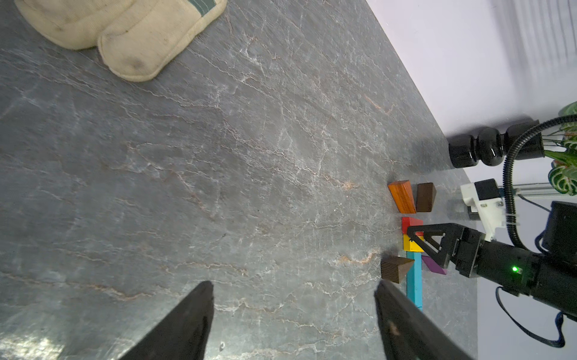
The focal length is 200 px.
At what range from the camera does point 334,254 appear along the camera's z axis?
0.28 metres

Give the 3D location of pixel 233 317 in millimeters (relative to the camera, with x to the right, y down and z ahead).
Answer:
(-53, 121, 187)

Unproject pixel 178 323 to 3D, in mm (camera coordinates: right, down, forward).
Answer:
(-39, 47, 70)

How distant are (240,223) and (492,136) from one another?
2.342ft

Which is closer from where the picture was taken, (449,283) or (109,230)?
(109,230)

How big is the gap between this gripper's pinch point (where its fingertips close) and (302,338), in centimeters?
18.1

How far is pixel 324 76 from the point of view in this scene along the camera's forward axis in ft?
1.00

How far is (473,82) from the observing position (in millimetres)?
499

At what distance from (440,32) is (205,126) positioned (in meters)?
0.54

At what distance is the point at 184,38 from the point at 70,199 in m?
0.15

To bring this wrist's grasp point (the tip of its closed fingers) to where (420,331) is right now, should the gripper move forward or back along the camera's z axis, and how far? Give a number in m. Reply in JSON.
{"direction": "back", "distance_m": 0.029}

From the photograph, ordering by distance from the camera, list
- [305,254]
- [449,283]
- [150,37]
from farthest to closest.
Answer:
[449,283], [305,254], [150,37]

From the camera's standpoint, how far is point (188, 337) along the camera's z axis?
77 millimetres

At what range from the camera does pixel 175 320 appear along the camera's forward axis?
71mm

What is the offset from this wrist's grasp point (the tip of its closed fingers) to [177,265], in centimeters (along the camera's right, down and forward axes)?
(-9.3, 1.7, 7.1)

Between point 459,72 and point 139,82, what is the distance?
642mm

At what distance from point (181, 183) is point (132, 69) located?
0.280ft

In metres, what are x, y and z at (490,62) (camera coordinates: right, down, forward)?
(0.454, -0.244, 0.460)

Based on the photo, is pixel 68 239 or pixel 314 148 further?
pixel 314 148

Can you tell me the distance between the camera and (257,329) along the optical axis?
0.20 meters

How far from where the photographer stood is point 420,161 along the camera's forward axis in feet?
1.59

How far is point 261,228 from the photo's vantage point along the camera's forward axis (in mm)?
214

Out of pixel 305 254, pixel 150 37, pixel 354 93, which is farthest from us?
pixel 354 93

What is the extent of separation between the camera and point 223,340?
18.0 centimetres

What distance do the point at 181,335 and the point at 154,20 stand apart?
20.7 cm

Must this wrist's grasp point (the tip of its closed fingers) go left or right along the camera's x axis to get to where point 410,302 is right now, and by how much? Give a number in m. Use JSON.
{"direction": "right", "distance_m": 0.047}

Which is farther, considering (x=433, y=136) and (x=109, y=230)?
(x=433, y=136)
